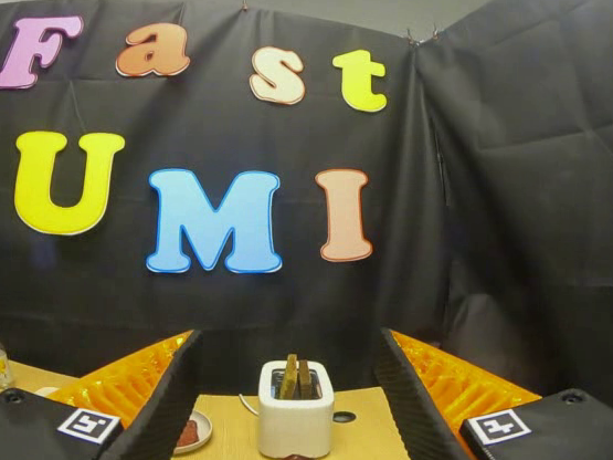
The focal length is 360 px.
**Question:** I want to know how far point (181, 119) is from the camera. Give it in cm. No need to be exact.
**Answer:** roughly 95 centimeters

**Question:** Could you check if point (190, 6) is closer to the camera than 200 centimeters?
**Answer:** yep

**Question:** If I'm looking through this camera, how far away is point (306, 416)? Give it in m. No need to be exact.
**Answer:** roughly 0.51 meters

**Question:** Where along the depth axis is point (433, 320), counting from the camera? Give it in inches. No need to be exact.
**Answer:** roughly 42 inches

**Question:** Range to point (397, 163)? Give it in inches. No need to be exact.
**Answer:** roughly 45 inches

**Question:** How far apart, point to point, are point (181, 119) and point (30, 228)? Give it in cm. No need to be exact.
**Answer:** roughly 59 centimeters

